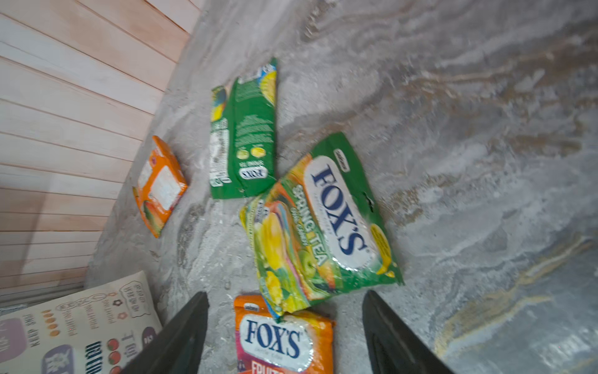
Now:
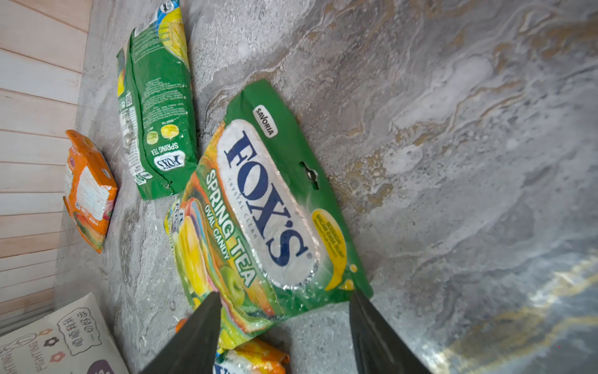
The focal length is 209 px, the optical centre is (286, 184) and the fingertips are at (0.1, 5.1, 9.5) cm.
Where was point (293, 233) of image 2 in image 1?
[358, 235]
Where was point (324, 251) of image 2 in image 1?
[377, 250]
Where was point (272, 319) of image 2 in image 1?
[330, 292]
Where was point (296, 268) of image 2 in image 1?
[357, 257]
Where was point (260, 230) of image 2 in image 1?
[334, 230]
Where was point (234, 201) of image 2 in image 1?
[317, 208]
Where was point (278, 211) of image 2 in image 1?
[349, 220]
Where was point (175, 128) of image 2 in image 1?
[263, 151]
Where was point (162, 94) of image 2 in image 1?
[256, 126]
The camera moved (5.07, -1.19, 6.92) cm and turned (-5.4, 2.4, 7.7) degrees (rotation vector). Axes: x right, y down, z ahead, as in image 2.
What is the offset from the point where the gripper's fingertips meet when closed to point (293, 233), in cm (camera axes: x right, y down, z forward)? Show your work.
Same point in image 1: (358, 235)
Lens distortion: small
With the camera's turn undone = (358, 235) rotated by (5.4, -2.4, -7.7) degrees = (352, 205)
Shift in x = 352 − 293 = 59 px
Pixels from centre = 352 − 286 = 66 px
Depth = (focal length × move right − pixels from centre × move ahead) / shift = (209 × 5.07 − 66 × 6.92) / 59 = (1059.63 − 456.72) / 59 = 602.91 / 59 = 10.2 cm
Right of the camera ≈ 0.3 cm
Down from the camera ≈ 2.2 cm
From the fingertips = (right, down, depth) − fingertips = (0.3, 2.2, 10.2) − (0.1, 5.1, 9.5) = (0.2, -2.9, 0.7) cm
Is that point where the fingertips would close? no
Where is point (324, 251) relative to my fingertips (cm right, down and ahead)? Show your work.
Same point in image 1: (377, 250)
Lens distortion: small
With the camera's turn undone = (377, 250) rotated by (5.4, -2.4, -7.7) degrees = (371, 216)
Shift in x = 371 − 324 = 47 px
Pixels from centre = 371 − 286 = 85 px
Depth = (focal length × move right − pixels from centre × move ahead) / shift = (209 × 5.07 − 85 × 6.92) / 47 = (1059.63 − 588.2) / 47 = 471.43 / 47 = 10.0 cm
Right of the camera ≈ 1.8 cm
Down from the camera ≈ 3.0 cm
From the fingertips = (right, down, depth) − fingertips = (1.8, 3.0, 10.0) − (0.1, 5.1, 9.5) = (1.7, -2.1, 0.5) cm
Is that point where the fingertips would close? maybe
